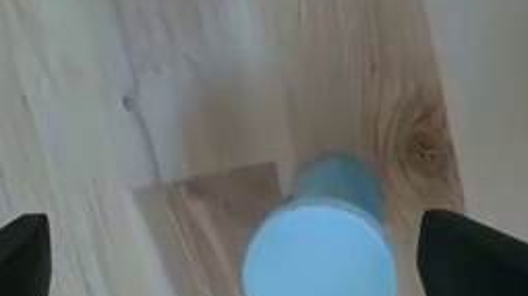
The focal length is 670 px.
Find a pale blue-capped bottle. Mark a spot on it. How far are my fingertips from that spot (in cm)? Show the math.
Where the fingertips would meet: at (234, 245), depth ≈ 11.0 cm
Pale blue-capped bottle: at (319, 274), depth ≈ 11.3 cm
Forward = object depth - fingertip depth = 11.3 - 11.0 = 0.3 cm
Right of the fingertips ≈ 1.5 cm
Down from the fingertips ≈ 0.6 cm
Total distance = √(forward² + right² + down²) = √(0.3² + 1.5² + 0.6²) = 1.6 cm
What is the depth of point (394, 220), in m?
0.170
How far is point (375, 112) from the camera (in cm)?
16.8
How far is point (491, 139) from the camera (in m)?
0.162
